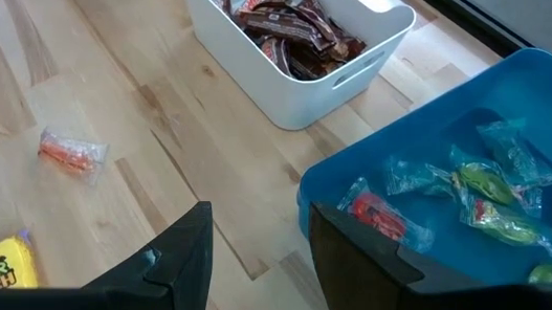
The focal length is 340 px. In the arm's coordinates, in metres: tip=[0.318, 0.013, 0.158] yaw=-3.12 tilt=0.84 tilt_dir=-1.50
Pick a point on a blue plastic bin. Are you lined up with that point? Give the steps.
Blue plastic bin: pixel (524, 89)
Where the gripper would land, going straight down: (263, 288)
Gap right in the image ~ 0.241 m
Gap up in the image ~ 0.166 m
Image right, in the arm's axes = (cos(yaw), sin(yaw)) = (cos(-3.12), sin(-3.12)) = (-1.000, -0.022)
Image up, in the arm's axes = (-sin(yaw), cos(yaw)) = (0.022, -1.000)
Move = gap right * image right + gap up * image up = 0.241 * (-1.000, -0.022) + 0.166 * (0.022, -1.000) = (-0.237, -0.171) m
Target = tip + move = (0.318, 0.013) + (-0.237, -0.171) = (0.081, -0.158) m
Distance to move = sqrt((-0.237)**2 + (-0.171)**2) = 0.292 m
Lined up (within 0.02 m)? 0.292 >= 0.02, so no
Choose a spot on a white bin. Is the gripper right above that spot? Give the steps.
White bin: pixel (295, 101)
Where the gripper would land, going straight down: (263, 288)
Gap right in the image ~ 0.029 m
Gap up in the image ~ 0.135 m
Image right, in the arm's axes = (cos(yaw), sin(yaw)) = (cos(-3.12), sin(-3.12)) = (-1.000, -0.022)
Image up, in the arm's axes = (-sin(yaw), cos(yaw)) = (0.022, -1.000)
Move = gap right * image right + gap up * image up = 0.029 * (-1.000, -0.022) + 0.135 * (0.022, -1.000) = (-0.026, -0.136) m
Target = tip + move = (0.318, 0.013) + (-0.026, -0.136) = (0.292, -0.123) m
Distance to move = sqrt((-0.026)**2 + (-0.136)**2) = 0.138 m
Lined up (within 0.02 m)? 0.138 >= 0.02, so no
